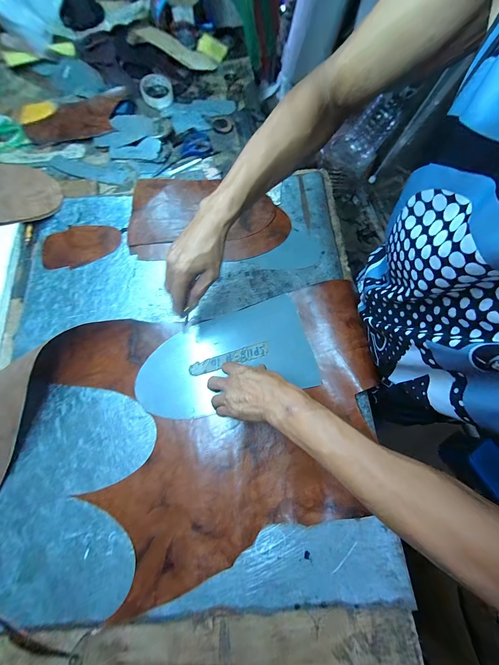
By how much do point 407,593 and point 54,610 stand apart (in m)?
0.479

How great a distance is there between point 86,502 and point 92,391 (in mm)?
167

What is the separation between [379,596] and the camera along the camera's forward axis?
340 mm

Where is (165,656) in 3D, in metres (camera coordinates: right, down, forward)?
(-0.110, 0.424, 0.329)

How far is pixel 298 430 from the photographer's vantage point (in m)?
0.277

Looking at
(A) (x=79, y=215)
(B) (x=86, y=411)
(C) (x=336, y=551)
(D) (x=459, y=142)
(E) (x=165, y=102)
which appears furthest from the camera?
(D) (x=459, y=142)

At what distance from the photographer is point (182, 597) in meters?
0.344

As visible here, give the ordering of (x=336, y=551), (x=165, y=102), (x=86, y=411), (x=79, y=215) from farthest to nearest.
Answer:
1. (x=165, y=102)
2. (x=79, y=215)
3. (x=86, y=411)
4. (x=336, y=551)

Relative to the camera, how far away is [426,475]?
0.715 ft

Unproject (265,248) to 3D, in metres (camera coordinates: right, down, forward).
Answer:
(0.033, -0.175, 0.519)

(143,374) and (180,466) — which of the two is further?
(143,374)

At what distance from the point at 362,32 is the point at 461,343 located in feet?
1.055

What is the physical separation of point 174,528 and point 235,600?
4.84 inches

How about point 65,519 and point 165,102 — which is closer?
point 65,519

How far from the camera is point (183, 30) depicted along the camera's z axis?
78.9 cm

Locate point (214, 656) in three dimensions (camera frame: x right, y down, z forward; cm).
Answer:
(-4.6, 42.4, 32.9)

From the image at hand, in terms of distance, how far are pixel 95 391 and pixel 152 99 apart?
807 mm

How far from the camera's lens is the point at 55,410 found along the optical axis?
1.407 ft

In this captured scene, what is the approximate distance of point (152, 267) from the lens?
0.515 m

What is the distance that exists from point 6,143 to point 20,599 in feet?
3.077

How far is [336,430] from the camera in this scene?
0.265m

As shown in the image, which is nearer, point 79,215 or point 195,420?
point 195,420

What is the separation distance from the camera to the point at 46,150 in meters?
0.638
